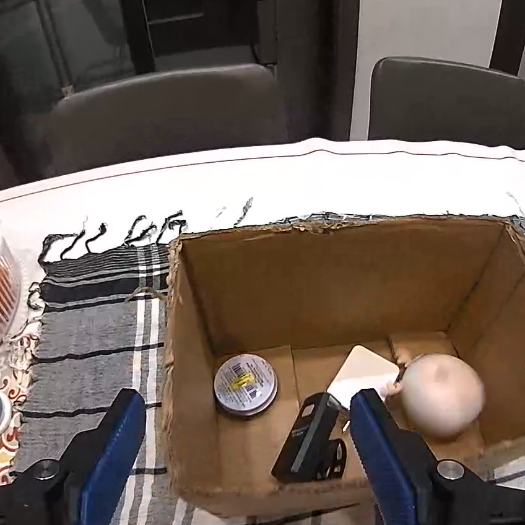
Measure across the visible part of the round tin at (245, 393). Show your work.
Physical size ≈ 5.2 cm
Edge pixels: (245, 353), (245, 417)
Apparent size = 417 - 353 = 64 px
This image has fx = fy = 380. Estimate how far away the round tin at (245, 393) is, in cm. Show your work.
Depth = focal length * physical size / apparent size = 380 * 5.2 / 64 = 30.9 cm
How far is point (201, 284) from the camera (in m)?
0.25
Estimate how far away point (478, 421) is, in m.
0.27
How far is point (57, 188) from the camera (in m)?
0.52
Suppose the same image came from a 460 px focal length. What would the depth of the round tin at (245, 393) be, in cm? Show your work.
Depth = focal length * physical size / apparent size = 460 * 5.2 / 64 = 37.4 cm
